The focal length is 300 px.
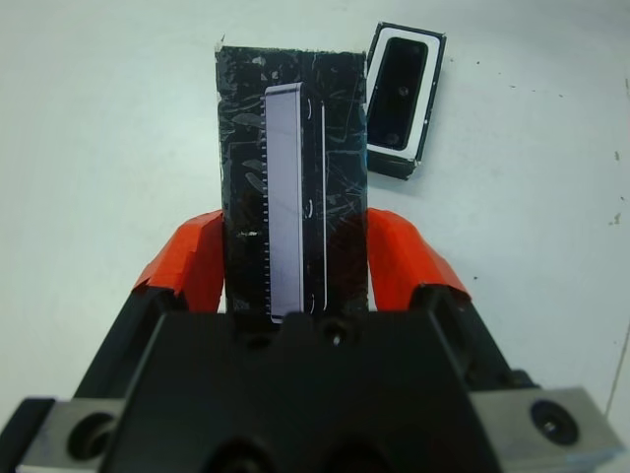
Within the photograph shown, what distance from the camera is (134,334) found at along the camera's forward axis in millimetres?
66

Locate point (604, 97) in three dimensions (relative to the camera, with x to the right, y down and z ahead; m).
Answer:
(0.227, -0.111, 0.208)

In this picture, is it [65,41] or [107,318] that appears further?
[65,41]

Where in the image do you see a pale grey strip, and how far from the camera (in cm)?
[284,202], 10.8 cm

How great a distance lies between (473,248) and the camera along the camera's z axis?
0.183 metres

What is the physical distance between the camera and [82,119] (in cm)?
22.4

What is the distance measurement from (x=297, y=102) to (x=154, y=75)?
0.619 ft

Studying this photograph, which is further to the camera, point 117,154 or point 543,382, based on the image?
point 117,154

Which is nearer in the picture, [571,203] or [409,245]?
[409,245]

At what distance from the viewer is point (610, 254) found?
0.585 ft

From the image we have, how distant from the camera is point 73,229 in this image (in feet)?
0.658

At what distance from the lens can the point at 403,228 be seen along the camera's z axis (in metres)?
0.100

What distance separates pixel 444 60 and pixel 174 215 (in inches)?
8.98

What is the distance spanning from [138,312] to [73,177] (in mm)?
197

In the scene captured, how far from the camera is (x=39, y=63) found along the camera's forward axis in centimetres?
24.3

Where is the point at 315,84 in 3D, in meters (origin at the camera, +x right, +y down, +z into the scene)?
(0.007, -0.059, 0.106)

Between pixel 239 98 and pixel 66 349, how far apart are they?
18.2 cm

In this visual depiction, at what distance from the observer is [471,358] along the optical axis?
0.062 meters
